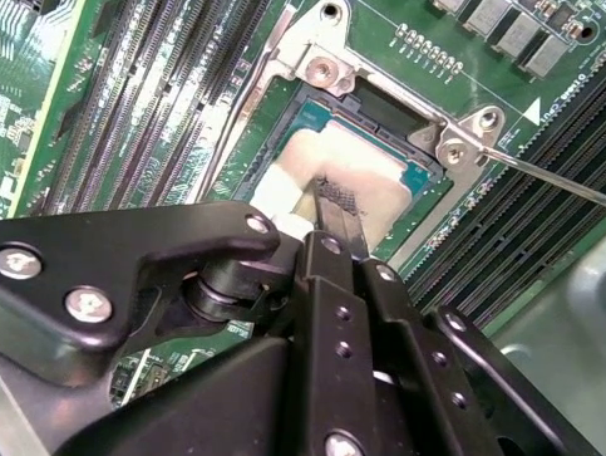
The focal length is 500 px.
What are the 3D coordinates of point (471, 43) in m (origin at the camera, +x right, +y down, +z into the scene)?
(0.046, -0.050, 0.138)

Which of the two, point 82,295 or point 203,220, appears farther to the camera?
point 203,220

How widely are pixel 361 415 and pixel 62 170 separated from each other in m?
0.122

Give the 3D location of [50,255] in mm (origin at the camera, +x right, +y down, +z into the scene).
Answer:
(-38, 4, 74)

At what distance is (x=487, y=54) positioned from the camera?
0.139 metres

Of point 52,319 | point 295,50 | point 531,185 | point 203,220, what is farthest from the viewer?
point 531,185

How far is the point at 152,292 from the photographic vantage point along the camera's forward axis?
9.4cm

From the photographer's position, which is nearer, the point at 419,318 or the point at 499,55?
the point at 419,318

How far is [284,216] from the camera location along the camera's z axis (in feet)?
0.509

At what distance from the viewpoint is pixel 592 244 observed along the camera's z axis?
0.573 ft

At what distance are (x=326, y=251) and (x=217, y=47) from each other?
64mm

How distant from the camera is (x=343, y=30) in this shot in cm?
13.4

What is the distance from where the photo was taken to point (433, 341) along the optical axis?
0.332 feet

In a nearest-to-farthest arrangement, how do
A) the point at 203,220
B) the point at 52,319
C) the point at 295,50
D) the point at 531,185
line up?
the point at 52,319 < the point at 203,220 < the point at 295,50 < the point at 531,185

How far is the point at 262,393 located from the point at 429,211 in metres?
0.106

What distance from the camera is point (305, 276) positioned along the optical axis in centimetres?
10.6

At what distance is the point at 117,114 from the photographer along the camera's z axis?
143 mm

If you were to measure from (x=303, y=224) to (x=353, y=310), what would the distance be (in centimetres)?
6.0

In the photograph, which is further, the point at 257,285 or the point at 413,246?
the point at 413,246

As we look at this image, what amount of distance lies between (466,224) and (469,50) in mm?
56

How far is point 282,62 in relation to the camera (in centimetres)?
13.8

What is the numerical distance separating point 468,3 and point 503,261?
0.088 m

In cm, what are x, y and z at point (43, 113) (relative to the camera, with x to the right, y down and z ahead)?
(-5.9, -2.6, 11.3)
